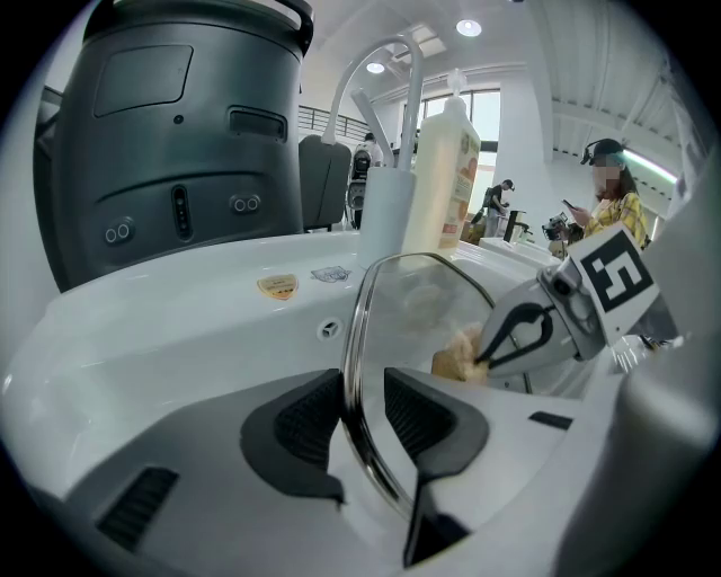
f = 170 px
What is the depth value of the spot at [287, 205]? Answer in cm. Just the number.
35.1

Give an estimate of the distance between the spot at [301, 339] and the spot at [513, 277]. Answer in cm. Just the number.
33.7

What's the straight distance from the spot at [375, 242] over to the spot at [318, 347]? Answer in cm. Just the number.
12.5

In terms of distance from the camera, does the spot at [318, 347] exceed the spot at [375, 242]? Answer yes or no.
No

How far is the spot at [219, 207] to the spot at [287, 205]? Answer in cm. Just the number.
15.2

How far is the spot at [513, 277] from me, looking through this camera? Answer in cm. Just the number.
23.7

